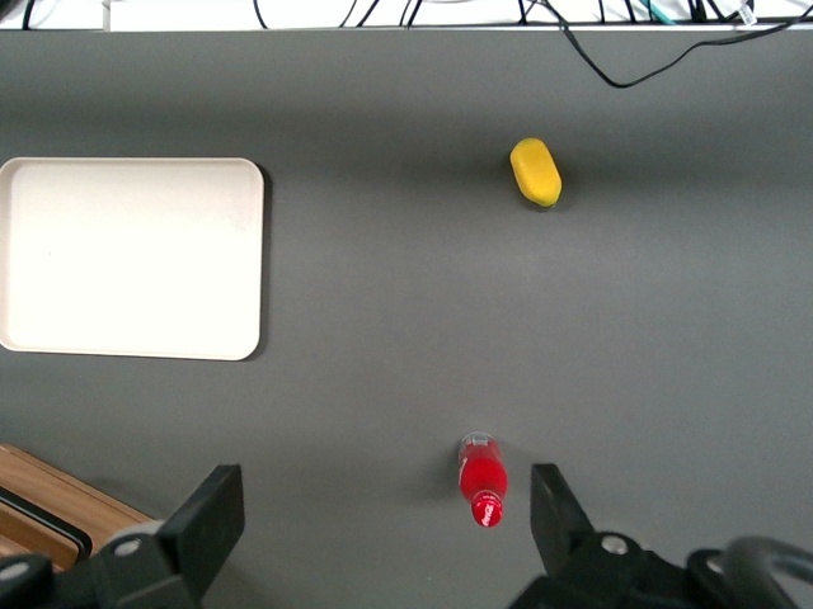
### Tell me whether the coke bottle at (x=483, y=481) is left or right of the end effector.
Easy: right.

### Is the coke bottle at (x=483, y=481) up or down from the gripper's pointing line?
Shift down.

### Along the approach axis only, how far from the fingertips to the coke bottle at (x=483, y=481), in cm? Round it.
Roughly 32 centimeters.

